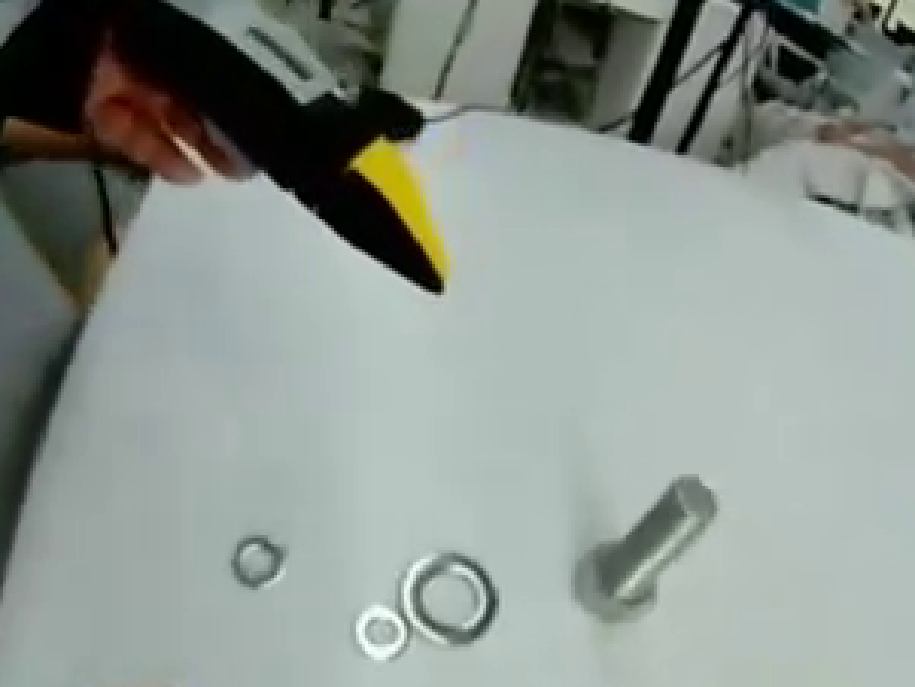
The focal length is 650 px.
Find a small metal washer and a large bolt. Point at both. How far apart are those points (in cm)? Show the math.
Small metal washer: at (433, 566), depth ≈ 23.3 cm
Large bolt: at (615, 579), depth ≈ 21.9 cm
Gap across the image ≈ 6.5 cm
Depth gap = 23.3 - 21.9 = 1.4 cm
Distance = √(gap across the image² + depth gap²) = √(6.5² + 1.4²) = 6.6 cm
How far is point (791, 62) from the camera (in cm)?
211.6
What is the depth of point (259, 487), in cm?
24.1
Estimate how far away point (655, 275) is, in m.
0.382
